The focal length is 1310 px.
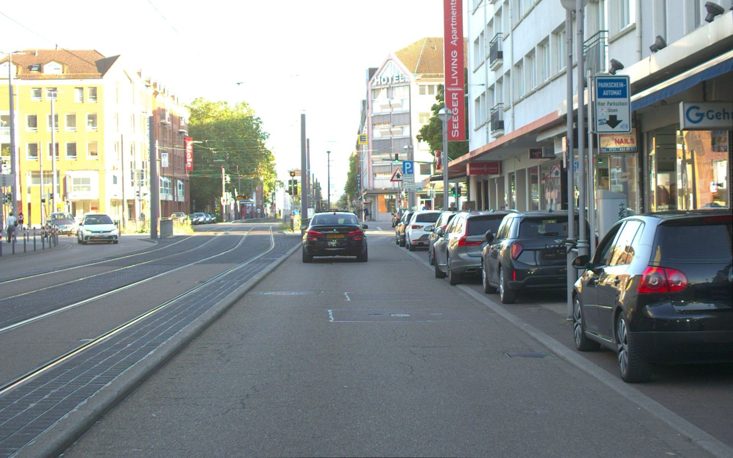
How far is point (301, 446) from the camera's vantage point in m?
8.53

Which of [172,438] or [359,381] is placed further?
[359,381]

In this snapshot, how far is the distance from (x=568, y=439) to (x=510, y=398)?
2025 millimetres

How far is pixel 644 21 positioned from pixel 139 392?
76.5 ft

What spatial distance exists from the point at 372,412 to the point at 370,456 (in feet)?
6.01

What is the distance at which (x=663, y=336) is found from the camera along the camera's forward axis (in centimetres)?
1083

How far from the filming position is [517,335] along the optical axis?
16163mm

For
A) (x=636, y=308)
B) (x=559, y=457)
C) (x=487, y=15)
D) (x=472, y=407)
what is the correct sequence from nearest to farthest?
(x=559, y=457), (x=472, y=407), (x=636, y=308), (x=487, y=15)

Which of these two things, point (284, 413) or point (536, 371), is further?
point (536, 371)

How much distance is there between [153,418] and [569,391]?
3.64 metres

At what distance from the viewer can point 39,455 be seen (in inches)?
308

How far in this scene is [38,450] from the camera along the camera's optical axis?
799 cm

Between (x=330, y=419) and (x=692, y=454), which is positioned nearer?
(x=692, y=454)

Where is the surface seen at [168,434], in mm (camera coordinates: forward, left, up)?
(9014, 1346, -1440)

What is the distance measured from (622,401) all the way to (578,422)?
124 cm

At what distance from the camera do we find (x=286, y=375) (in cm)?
1215

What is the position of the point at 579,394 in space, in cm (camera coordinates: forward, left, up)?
(1104, -182, -142)

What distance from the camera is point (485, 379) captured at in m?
11.8

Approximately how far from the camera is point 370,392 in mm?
10979

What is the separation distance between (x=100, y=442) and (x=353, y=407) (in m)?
2.23

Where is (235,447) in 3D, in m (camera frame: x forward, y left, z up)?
(8.55, 0.84, -1.45)

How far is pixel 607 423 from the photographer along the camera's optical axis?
943 cm

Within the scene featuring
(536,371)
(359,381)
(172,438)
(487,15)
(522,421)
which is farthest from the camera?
(487,15)
